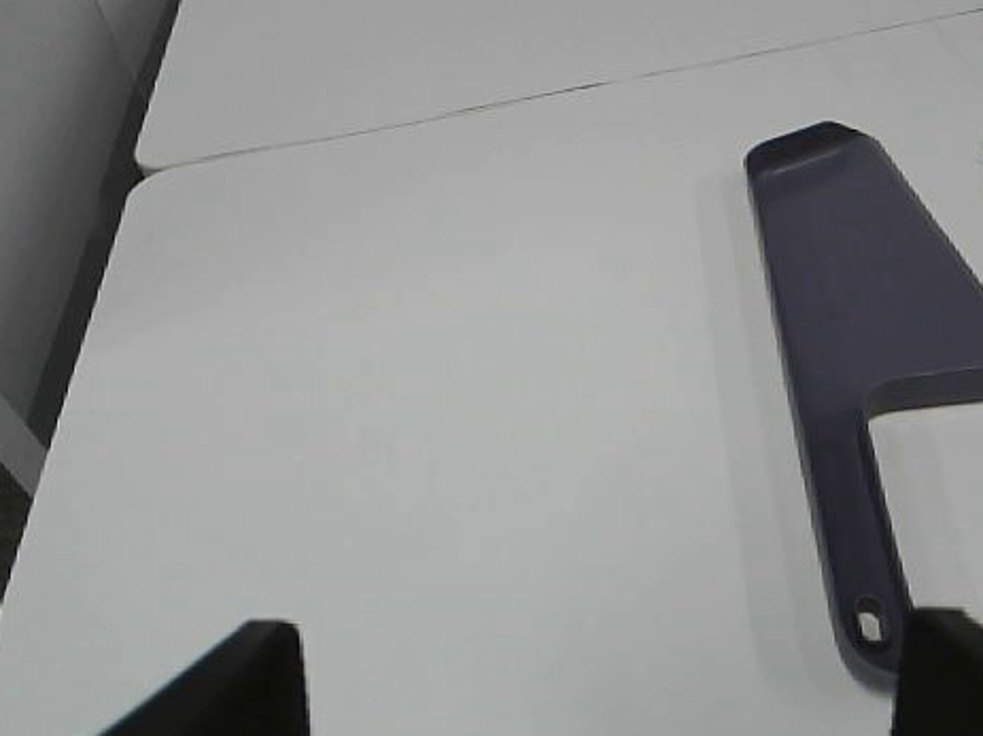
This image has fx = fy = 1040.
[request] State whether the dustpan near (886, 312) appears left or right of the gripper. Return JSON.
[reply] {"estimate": "right"}
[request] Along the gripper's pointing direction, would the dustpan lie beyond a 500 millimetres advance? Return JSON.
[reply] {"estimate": false}
